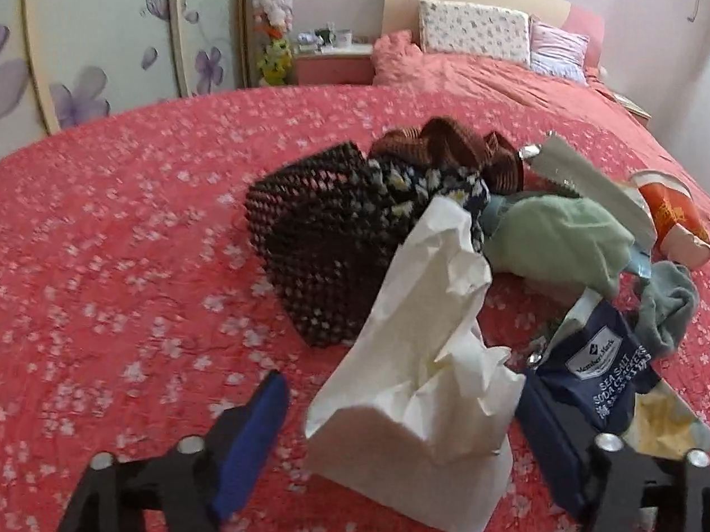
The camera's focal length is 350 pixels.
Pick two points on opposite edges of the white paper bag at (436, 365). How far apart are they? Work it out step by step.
Real size ≈ 4.8 cm
Edges: (364, 326), (515, 408)
Size in the image = √((515 − 364)² + (408 − 326)²) = 172 px
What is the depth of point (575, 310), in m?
0.141
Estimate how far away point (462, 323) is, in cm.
9.5
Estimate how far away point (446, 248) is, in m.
0.102
